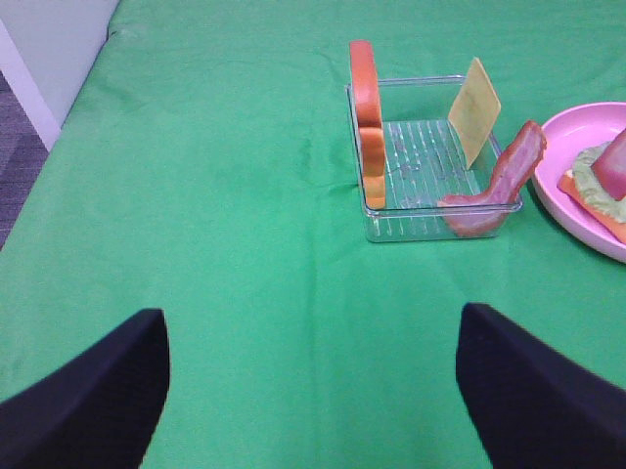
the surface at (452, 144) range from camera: 0.53 meters.
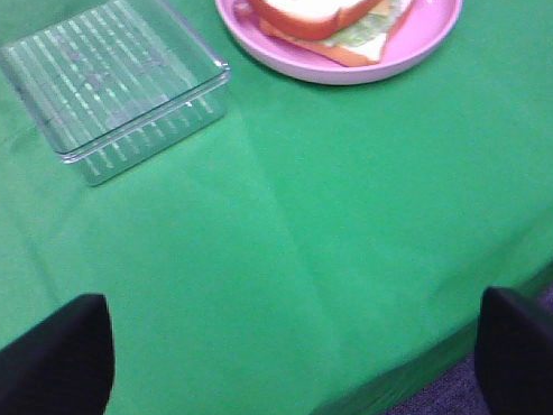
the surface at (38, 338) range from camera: 0.10 meters.
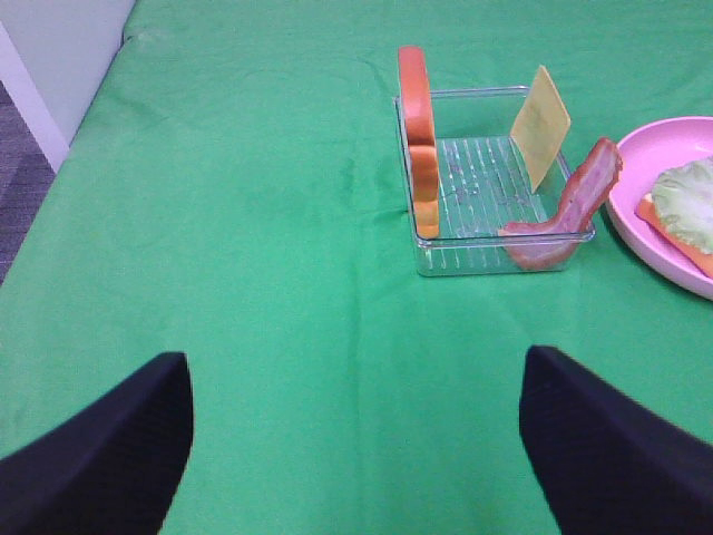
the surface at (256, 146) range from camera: 0.56 meters.
